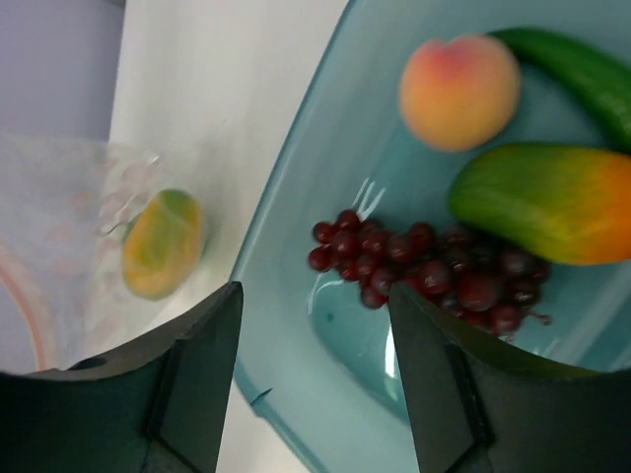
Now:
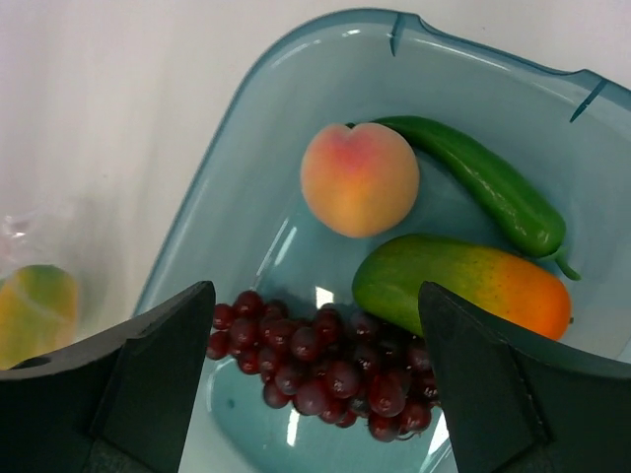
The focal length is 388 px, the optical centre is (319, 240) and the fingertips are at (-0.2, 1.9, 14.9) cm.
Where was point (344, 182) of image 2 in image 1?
[440, 93]
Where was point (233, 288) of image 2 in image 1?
[334, 208]
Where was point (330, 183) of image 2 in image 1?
[426, 96]
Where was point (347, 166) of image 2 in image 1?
[444, 75]
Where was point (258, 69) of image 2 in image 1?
out of view
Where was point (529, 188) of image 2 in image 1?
out of view
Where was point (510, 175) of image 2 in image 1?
[622, 73]
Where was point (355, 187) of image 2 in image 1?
[451, 97]
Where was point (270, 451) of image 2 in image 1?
[365, 359]
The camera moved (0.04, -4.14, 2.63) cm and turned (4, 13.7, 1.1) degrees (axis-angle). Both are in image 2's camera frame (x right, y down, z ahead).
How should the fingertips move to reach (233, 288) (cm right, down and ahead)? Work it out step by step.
Match in image 1: (334, 208)
Lens distortion: small
Without the rotation = (334, 208) rotated by (-4, -13.7, -1.1) degrees = (240, 236)
Disparity in y = 236 - 288 = -52 px
Pixels from centre = 236 - 240 = -4 px
Depth = (focal length * move down - pixels from centre * move ahead) / disparity = (388 * (-4.14) - (-4) * 2.63) / (-52) = (-1606.32 - (-10.52)) / (-52) = -1595.8 / (-52) = 30.7 cm
Right of the camera = (x - centre x) * depth / focal length = (233 - 319) * 30.7 / 388 = -6.8 cm
Down from the camera = (y - centre y) * depth / focal length = (288 - 240) * 30.7 / 388 = 3.8 cm
Offset = (right, down, depth) - fingertips = (-6.8, 3.8, 30.7) - (-0.2, 1.9, 14.9) = (-6.6, 1.9, 15.8) cm
Between the fingers? no
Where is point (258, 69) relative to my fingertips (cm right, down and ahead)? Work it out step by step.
Match in image 1: out of view, so can't triangulate
Depth by eye ~ 22.7 cm
Right of the camera = (x - centre x) * depth / focal length = (258 - 319) * 22.7 / 388 = -3.6 cm
Down from the camera = (y - centre y) * depth / focal length = (69 - 240) * 22.7 / 388 = -10.0 cm
Offset = (right, down, depth) - fingertips = (-3.6, -10.0, 22.7) - (-0.2, 1.9, 14.9) = (-3.4, -11.9, 7.8) cm
Between the fingers? no
